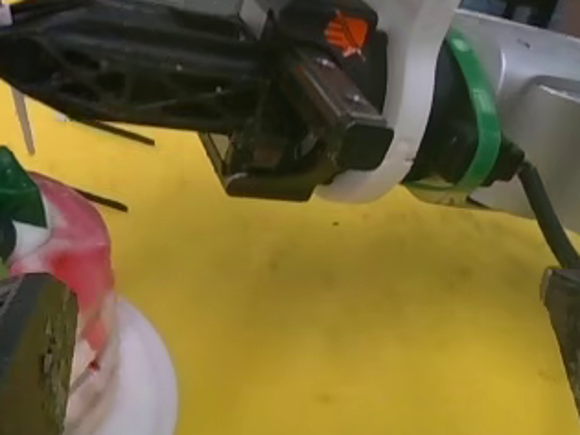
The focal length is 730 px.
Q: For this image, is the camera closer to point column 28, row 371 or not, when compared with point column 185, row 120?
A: yes
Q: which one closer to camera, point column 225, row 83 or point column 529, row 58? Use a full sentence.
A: Measured from the camera, the closer of point column 225, row 83 and point column 529, row 58 is point column 225, row 83.
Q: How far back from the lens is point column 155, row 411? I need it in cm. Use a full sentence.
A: The camera is separated from point column 155, row 411 by 21.7cm.
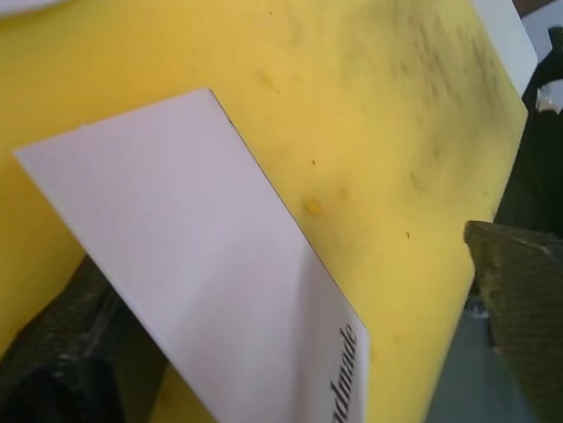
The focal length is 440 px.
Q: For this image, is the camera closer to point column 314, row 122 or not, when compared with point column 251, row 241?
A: no
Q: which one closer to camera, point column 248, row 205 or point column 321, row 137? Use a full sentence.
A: Measured from the camera, the closer of point column 248, row 205 and point column 321, row 137 is point column 248, row 205.
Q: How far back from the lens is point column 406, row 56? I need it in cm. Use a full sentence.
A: The camera is separated from point column 406, row 56 by 21.5cm.
